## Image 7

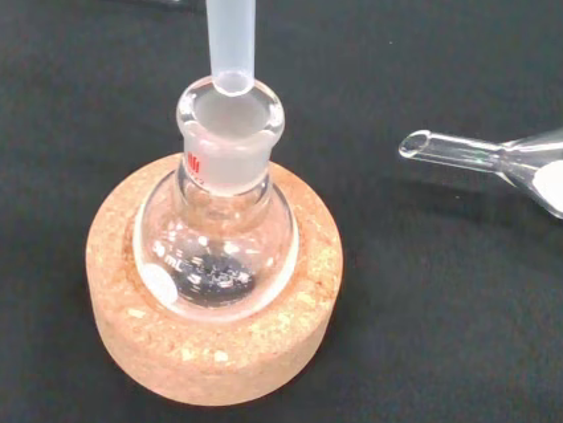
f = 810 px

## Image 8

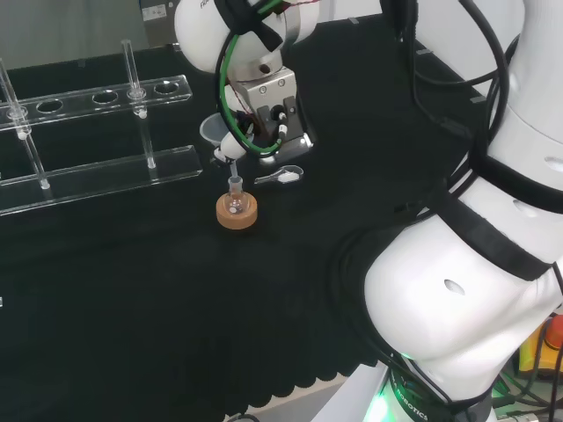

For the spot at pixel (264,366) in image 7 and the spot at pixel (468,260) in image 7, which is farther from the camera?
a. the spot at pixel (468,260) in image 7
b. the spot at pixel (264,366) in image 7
a. the spot at pixel (468,260) in image 7
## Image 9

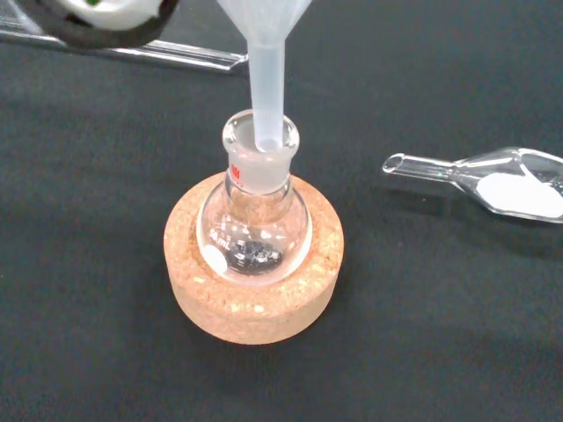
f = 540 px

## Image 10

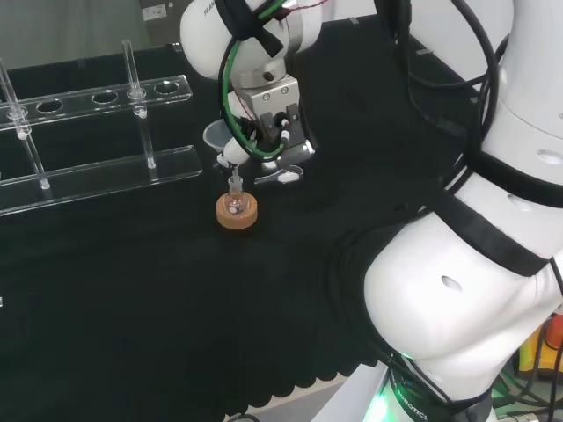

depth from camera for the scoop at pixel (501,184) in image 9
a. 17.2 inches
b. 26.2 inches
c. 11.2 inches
c. 11.2 inches
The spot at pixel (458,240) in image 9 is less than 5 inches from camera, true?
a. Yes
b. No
b. No
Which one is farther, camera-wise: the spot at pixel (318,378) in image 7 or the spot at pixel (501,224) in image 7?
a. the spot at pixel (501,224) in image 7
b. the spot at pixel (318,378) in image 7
a. the spot at pixel (501,224) in image 7
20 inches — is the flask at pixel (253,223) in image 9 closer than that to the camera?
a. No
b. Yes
b. Yes
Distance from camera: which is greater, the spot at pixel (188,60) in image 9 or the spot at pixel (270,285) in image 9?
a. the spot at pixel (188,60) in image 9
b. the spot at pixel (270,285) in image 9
a. the spot at pixel (188,60) in image 9
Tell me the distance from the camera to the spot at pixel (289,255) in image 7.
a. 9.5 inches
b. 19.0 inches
a. 9.5 inches
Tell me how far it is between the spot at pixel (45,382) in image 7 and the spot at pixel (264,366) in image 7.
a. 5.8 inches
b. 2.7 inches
b. 2.7 inches
